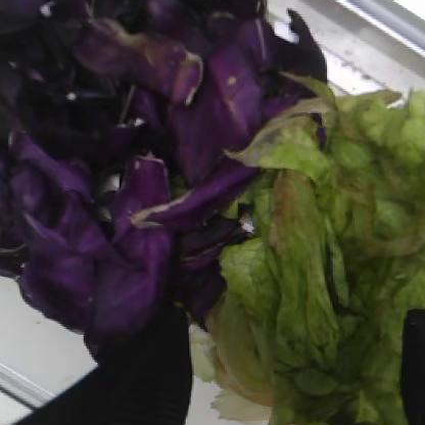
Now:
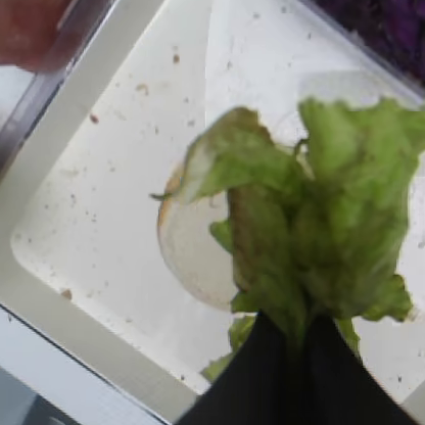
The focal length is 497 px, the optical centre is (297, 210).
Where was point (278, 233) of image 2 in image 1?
moved
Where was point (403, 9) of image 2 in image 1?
[59, 248]
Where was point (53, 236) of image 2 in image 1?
out of view
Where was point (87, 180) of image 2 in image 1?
out of view
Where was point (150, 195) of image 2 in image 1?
out of view
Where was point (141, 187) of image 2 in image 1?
out of view
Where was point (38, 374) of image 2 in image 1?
out of view
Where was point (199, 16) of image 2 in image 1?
out of view
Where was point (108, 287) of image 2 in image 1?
out of view
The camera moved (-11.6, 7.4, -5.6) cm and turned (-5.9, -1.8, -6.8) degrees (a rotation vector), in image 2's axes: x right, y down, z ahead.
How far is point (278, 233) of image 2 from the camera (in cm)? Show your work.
Same point in image 1: it moved, so can't triangulate
Depth by eye ≈ 10.7 cm
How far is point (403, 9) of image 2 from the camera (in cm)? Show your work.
Same point in image 1: (59, 248)
Lens distortion: small
Corrected for the turn = (59, 248) rotated by (5.9, 1.8, 6.8) degrees = (78, 170)
Disparity in x = 78 - 403 = -325 px
Pixels from centre = 78 - 297 = -219 px
Depth = (focal length × move right - pixels from centre × move ahead) / disparity = (497 × (-11.6) - (-219) × (-5.6)) / (-325) = (-5765.2 - 1226.4) / (-325) = -6991.6 / (-325) = 21.5 cm
